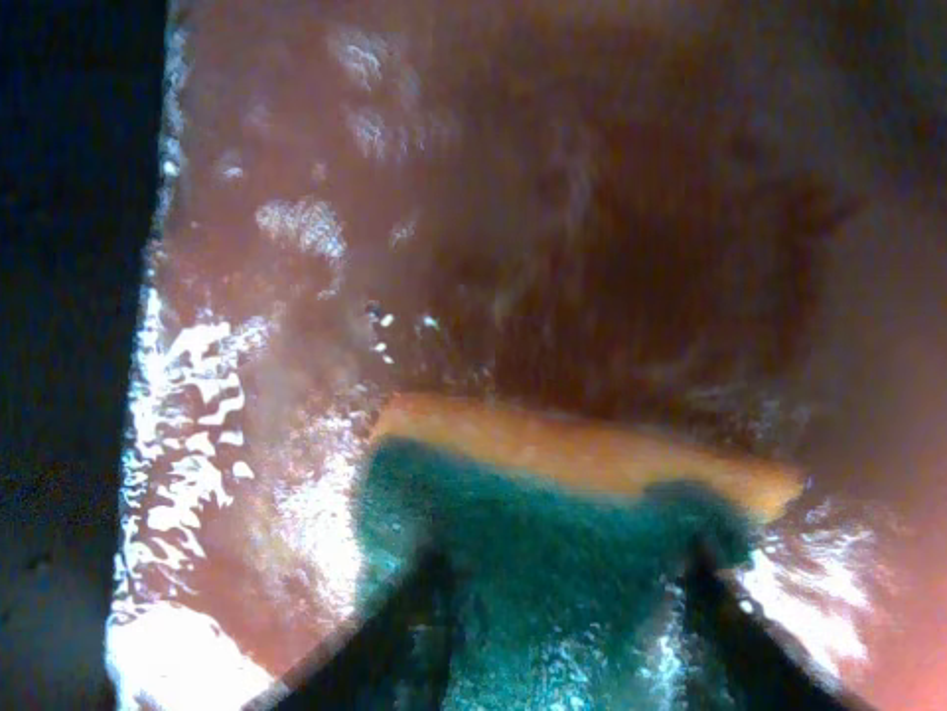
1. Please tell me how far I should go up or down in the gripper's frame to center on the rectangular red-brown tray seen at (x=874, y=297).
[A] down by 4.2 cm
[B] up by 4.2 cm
B
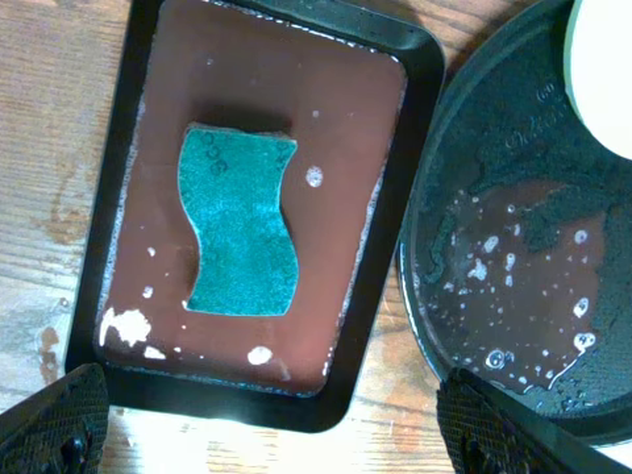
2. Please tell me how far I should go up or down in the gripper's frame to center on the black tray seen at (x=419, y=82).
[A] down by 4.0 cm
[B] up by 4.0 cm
B
